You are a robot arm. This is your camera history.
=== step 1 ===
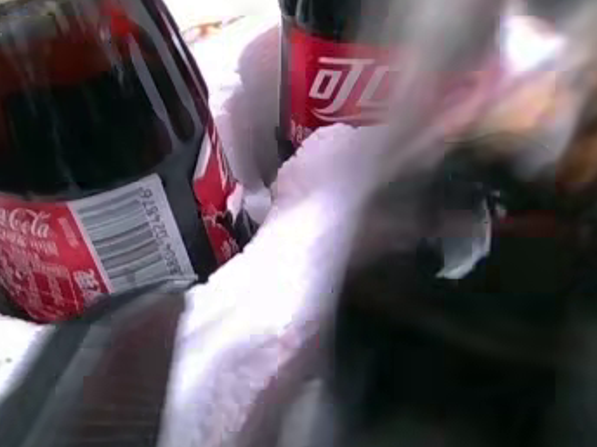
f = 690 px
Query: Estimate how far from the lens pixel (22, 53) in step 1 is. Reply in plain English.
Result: The z-distance from the camera to pixel (22, 53) in step 1 is 4.8 inches.
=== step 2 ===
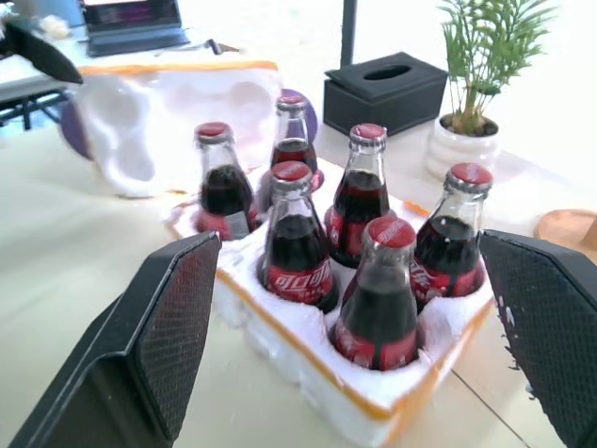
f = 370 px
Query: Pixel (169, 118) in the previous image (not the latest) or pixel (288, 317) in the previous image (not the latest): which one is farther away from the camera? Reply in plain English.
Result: Between pixel (169, 118) in the previous image (not the latest) and pixel (288, 317) in the previous image (not the latest), the object deeper in the scene is pixel (169, 118) in the previous image (not the latest).
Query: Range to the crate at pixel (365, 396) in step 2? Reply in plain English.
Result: From the lens, the crate at pixel (365, 396) in step 2 is about 8.3 inches away.
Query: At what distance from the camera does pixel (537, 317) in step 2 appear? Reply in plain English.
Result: Pixel (537, 317) in step 2 is at a depth of 3.0 inches.
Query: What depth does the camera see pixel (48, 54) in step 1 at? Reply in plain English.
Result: Measured from the camera, pixel (48, 54) in step 1 is 4.8 inches away.
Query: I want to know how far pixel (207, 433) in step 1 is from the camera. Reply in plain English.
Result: Seen from the camera, pixel (207, 433) in step 1 lies at a depth of 3.6 inches.
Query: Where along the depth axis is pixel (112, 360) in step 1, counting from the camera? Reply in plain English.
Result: Pixel (112, 360) in step 1 lies at roughly 2.8 inches from the camera.
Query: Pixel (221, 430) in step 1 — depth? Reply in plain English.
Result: The estimated depth of pixel (221, 430) in step 1 from the camera is 3.6 inches.
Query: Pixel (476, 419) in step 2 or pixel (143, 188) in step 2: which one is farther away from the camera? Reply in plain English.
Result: Comparing pixel (476, 419) in step 2 with pixel (143, 188) in step 2, the object at greater depth is pixel (143, 188) in step 2.
